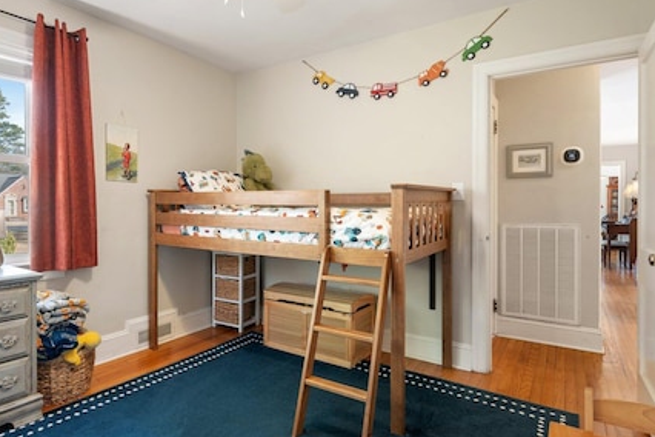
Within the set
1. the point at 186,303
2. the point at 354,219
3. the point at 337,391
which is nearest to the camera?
the point at 337,391

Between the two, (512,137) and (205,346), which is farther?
(512,137)

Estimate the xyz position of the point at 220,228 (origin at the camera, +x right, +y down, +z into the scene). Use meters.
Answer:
(-0.74, 0.07, 3.01)

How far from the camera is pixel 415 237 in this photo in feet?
8.40

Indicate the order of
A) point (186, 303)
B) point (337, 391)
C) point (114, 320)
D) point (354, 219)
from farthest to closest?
point (186, 303)
point (114, 320)
point (354, 219)
point (337, 391)

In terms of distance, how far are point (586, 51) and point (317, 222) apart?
1.89 metres

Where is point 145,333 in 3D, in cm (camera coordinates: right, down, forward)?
(-144, 91, 333)

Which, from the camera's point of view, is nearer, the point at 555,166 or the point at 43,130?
the point at 43,130

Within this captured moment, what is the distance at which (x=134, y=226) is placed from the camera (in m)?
3.29

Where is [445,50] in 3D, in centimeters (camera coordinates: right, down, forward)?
(79, -116, 333)

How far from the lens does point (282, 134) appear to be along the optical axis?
4062 millimetres

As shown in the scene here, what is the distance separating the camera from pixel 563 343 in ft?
12.4

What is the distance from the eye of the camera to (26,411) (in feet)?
6.74

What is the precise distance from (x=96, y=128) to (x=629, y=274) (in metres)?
8.19

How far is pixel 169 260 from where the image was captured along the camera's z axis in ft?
11.8

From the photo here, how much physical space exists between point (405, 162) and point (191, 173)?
64.4 inches

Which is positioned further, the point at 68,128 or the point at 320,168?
the point at 320,168

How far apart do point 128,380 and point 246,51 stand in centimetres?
270

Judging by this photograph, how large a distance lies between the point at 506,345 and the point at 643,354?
4.17 feet

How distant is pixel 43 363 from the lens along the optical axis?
2.23 meters

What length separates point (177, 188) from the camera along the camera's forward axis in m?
3.64

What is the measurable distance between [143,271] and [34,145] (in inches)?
48.0

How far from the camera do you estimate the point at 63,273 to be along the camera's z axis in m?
2.75
